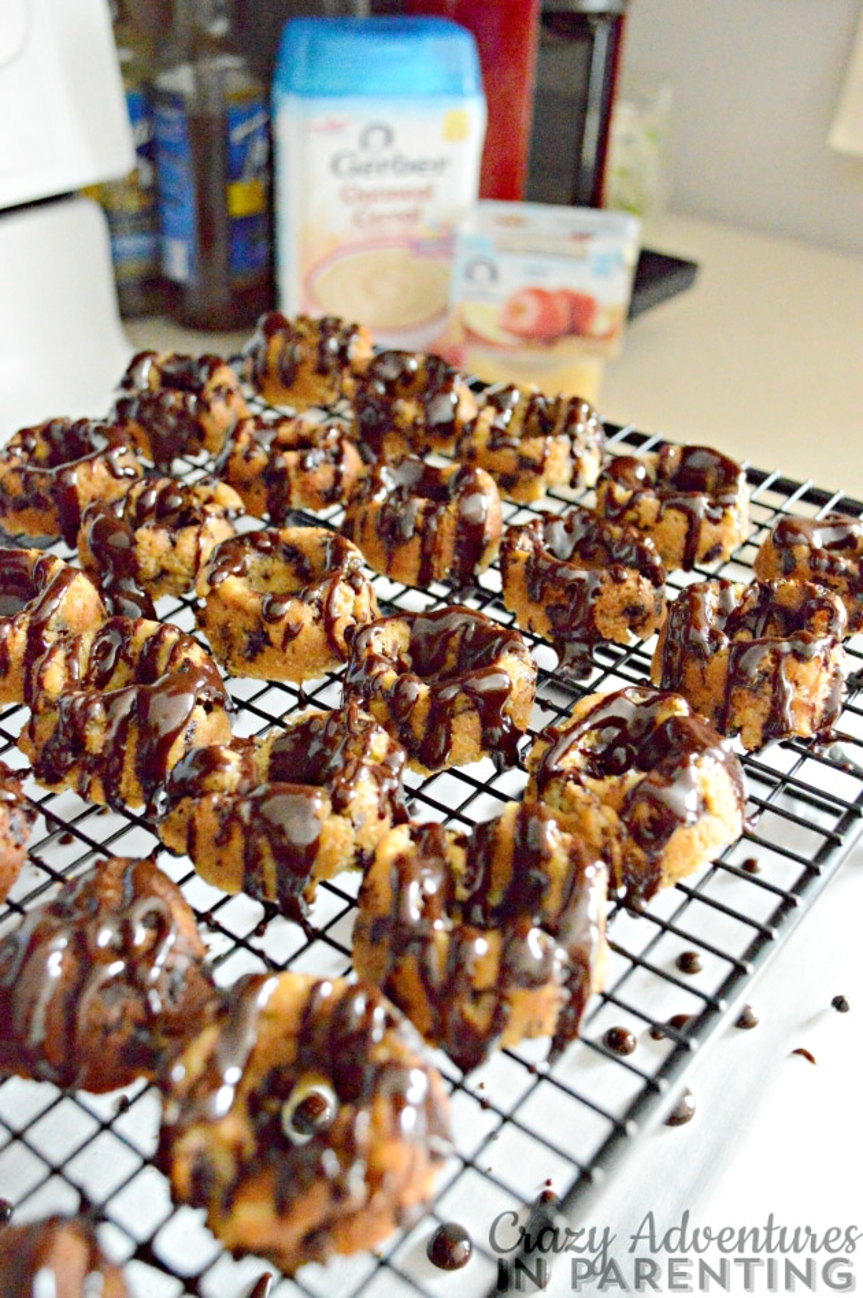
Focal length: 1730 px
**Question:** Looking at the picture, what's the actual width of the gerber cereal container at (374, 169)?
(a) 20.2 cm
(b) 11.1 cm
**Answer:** (b)

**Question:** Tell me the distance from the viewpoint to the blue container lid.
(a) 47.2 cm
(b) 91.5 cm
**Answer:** (b)

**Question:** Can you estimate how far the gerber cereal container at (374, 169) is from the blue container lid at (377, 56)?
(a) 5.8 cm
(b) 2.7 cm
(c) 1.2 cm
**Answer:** (a)

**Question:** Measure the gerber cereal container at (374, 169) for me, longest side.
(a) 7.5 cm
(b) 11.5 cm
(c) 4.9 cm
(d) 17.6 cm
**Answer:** (d)

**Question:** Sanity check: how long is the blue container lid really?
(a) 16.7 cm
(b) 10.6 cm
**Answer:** (b)

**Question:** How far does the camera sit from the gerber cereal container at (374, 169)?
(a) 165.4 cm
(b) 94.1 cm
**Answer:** (b)

